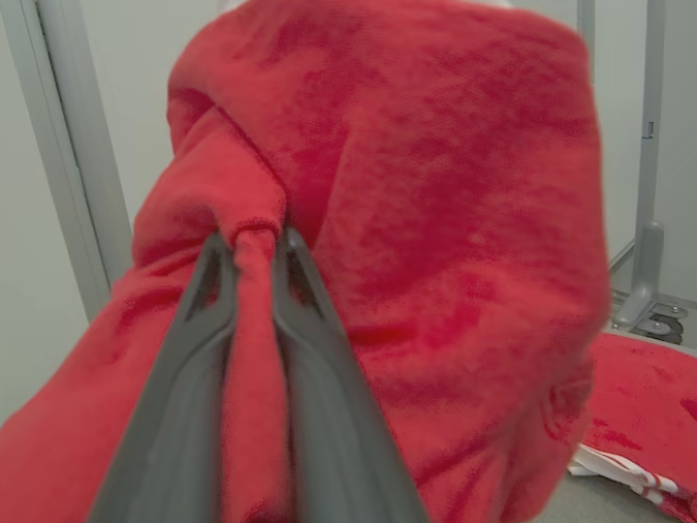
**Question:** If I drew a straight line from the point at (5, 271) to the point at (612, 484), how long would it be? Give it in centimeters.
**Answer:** 53.6

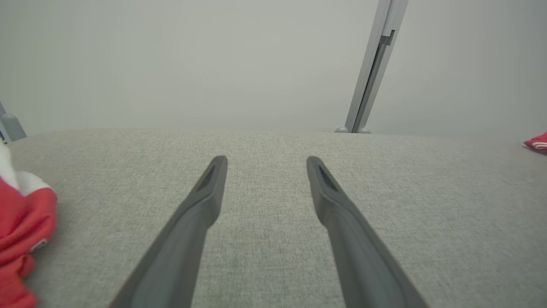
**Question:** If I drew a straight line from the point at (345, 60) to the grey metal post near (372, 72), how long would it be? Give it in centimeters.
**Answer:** 9.5

